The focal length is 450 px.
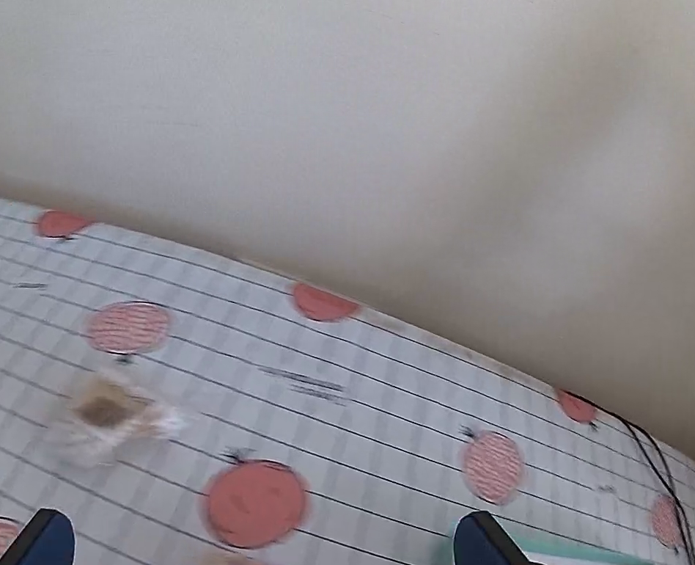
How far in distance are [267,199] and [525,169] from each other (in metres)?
0.254

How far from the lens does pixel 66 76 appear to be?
1.299 feet

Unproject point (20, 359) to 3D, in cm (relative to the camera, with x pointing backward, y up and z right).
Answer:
(-27.9, -4.8, -25.1)

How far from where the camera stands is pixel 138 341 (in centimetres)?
32.6

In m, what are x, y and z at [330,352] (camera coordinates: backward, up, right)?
(-0.376, -0.059, -0.014)

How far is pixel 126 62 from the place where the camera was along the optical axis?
385 mm

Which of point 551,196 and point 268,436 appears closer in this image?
point 268,436

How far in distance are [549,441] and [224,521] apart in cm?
30.4

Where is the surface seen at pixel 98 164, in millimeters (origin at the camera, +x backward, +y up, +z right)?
(-454, 150, -274)

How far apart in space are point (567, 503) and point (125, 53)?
59.3 centimetres

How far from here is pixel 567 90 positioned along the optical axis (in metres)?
0.333

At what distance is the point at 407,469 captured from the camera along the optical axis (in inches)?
12.32

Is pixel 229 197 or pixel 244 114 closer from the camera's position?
pixel 244 114

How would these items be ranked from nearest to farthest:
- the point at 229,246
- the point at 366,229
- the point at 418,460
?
1. the point at 418,460
2. the point at 366,229
3. the point at 229,246

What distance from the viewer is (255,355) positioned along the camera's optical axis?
35.0cm

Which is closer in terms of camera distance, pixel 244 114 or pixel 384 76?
pixel 384 76

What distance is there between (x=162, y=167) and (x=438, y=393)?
359 mm

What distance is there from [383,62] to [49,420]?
385 millimetres

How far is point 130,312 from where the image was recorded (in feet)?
1.136

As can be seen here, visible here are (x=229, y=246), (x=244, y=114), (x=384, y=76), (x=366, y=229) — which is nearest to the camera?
(x=384, y=76)

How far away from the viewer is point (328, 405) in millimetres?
334

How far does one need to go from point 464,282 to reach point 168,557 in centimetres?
37.5

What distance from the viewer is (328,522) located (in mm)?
264
